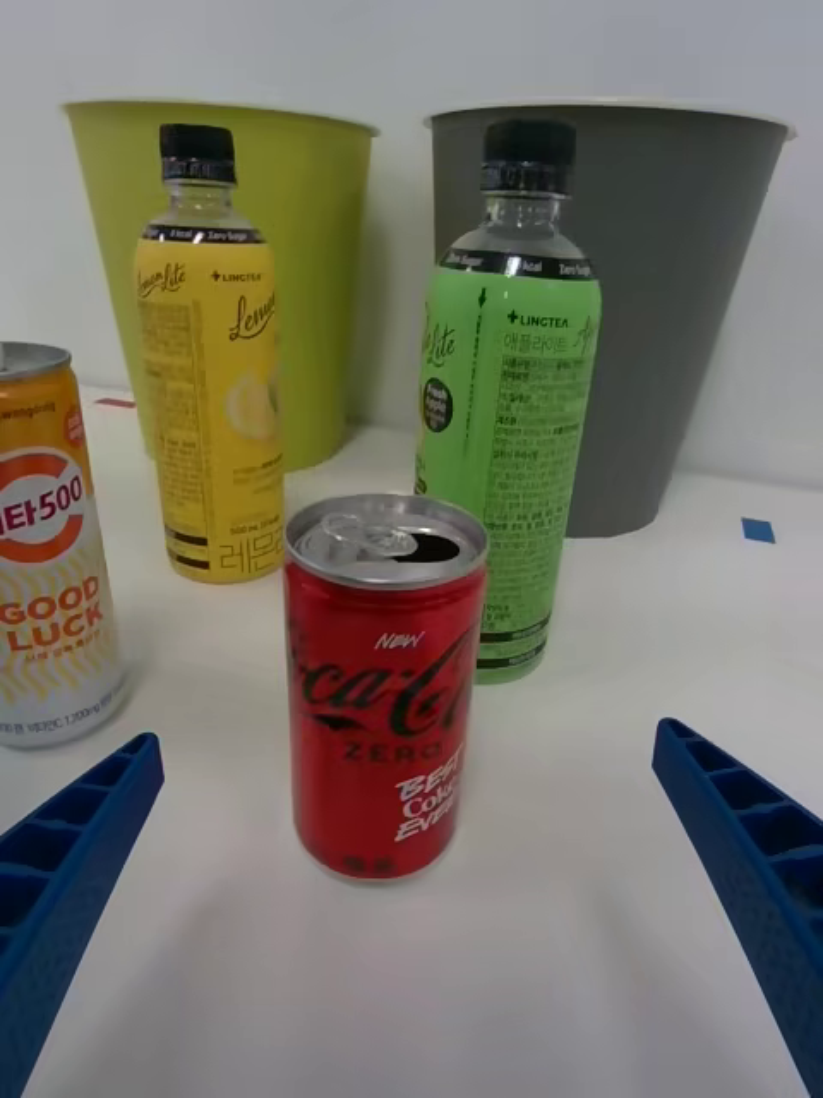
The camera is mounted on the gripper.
Looking at the red can located at (384, 623), how wide is it? I need it in centimeters. Answer in JSON. -> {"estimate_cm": 4.7}
wondering how long the red can located at (384, 623) is
I need it in centimeters. Answer in JSON. -> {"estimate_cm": 10.9}
What distance separates the red can located at (384, 623) from the camera? I need it in centimeters. Answer in JSON. -> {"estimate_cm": 15.4}
What's the distance to the orange can located at (59, 639) from the camera position? I need it in centimeters. Answer in JSON. -> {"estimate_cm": 22.2}
Depth reading at the gray bin? I need it in centimeters. Answer in JSON. -> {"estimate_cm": 33.0}
